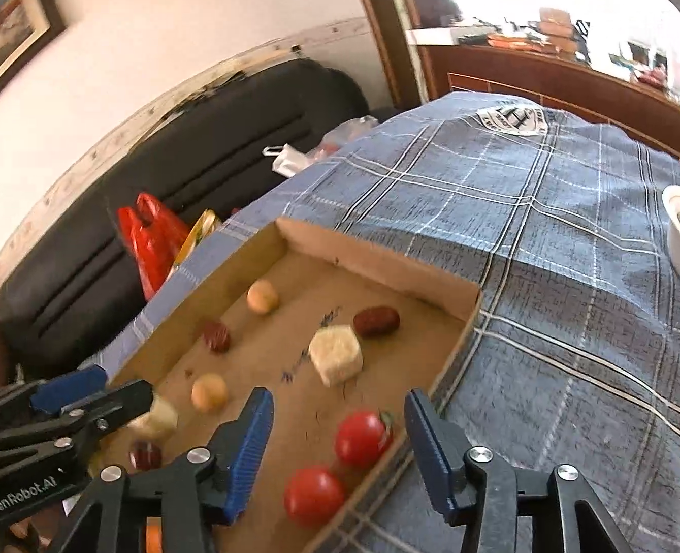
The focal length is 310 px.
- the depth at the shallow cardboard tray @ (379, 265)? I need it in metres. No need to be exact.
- The shallow cardboard tray @ (379, 265) sits about 0.23 m away.
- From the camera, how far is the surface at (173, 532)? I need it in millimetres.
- It's roughly 41 mm from the lens.
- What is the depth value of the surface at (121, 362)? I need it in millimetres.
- About 247 mm.
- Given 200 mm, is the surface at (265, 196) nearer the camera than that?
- no
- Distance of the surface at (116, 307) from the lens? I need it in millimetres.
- Estimated at 943 mm.
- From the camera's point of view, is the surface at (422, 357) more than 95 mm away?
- yes
